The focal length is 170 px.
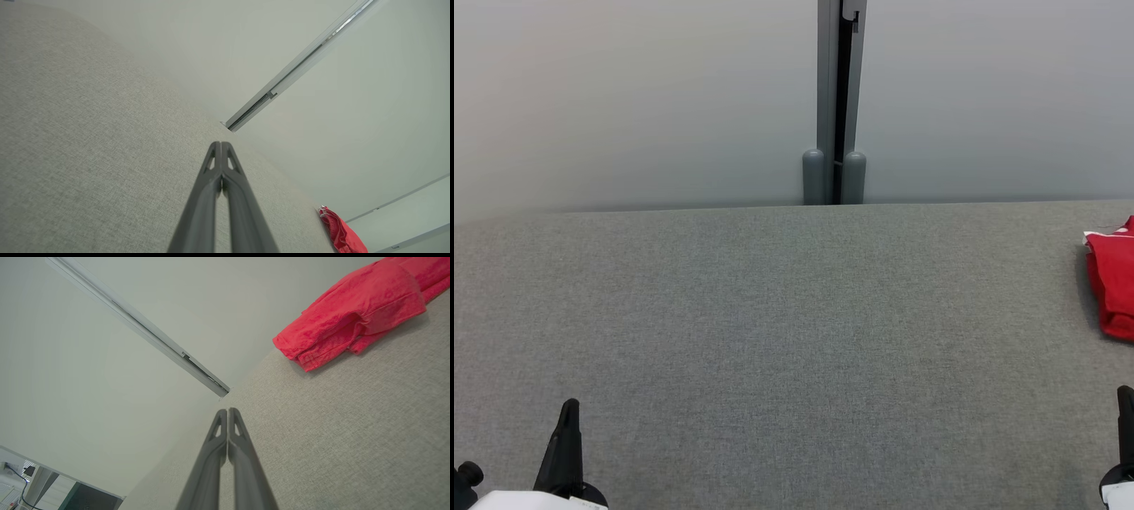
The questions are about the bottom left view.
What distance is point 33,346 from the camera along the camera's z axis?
0.658 metres

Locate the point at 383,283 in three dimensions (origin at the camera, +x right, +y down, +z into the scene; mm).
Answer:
(175, -127, 180)

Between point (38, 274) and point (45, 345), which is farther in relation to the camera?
point (45, 345)

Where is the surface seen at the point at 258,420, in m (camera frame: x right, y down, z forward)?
(0.054, 0.036, 0.275)

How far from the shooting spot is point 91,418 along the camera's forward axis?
82.1 cm

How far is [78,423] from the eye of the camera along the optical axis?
83.0 centimetres

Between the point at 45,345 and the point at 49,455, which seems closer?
the point at 45,345

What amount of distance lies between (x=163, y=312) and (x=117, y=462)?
2.785 ft

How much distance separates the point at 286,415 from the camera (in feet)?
0.778

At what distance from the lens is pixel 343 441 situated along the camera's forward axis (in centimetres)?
16.3

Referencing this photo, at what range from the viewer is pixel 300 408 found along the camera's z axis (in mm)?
225

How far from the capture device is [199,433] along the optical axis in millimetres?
437

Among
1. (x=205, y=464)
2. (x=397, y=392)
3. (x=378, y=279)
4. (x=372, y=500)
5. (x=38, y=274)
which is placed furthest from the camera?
(x=38, y=274)

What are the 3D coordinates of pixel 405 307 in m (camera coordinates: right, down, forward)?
(0.188, -0.094, 0.167)

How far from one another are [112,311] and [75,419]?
55.3 cm

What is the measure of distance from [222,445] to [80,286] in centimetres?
82.1

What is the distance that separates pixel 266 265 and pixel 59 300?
748 mm

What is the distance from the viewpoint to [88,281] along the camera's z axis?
573 mm

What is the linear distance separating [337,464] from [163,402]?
2.526 ft

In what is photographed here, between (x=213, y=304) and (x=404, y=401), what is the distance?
63.4cm

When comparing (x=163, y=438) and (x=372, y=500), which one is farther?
(x=163, y=438)

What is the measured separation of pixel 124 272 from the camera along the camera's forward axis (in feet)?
1.863

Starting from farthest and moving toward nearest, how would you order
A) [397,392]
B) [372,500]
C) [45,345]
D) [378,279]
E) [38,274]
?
[45,345] > [38,274] > [378,279] > [397,392] > [372,500]
